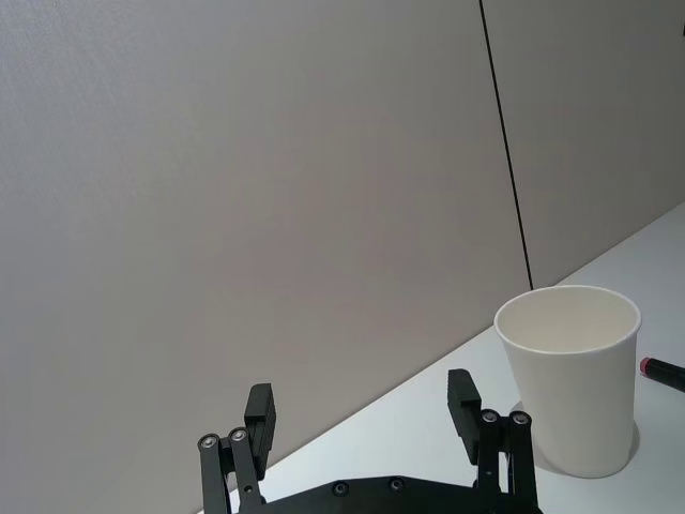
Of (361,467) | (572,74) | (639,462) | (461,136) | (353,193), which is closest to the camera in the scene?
(639,462)

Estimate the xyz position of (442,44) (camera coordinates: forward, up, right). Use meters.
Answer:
(0.420, 0.207, 0.098)

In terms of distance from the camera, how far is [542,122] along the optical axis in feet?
1.634

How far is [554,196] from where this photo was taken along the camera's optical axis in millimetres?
526

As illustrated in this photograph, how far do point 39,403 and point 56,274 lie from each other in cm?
9.1

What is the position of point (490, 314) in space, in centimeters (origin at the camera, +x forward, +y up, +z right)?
(49.8, -7.4, 17.3)

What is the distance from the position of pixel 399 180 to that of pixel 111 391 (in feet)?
1.000

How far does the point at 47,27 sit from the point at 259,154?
0.520 feet

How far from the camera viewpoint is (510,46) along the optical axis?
0.459 meters

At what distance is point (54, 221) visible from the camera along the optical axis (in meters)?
0.285

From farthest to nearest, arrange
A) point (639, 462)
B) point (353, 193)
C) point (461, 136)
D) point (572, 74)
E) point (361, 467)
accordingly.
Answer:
1. point (572, 74)
2. point (461, 136)
3. point (353, 193)
4. point (361, 467)
5. point (639, 462)

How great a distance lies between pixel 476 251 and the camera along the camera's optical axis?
474mm

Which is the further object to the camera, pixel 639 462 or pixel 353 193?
pixel 353 193

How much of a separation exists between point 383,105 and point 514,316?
22.2 centimetres

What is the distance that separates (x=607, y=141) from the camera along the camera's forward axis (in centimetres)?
55.9

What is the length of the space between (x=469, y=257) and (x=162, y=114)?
0.335 metres

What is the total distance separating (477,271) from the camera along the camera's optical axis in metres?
0.479

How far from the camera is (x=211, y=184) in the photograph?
1.088 ft

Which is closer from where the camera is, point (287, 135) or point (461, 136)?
point (287, 135)

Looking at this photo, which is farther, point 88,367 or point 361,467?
point 361,467

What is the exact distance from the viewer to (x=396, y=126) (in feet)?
1.331

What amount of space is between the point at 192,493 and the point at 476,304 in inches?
13.42

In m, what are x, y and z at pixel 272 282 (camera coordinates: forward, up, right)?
(0.364, -0.026, -0.062)
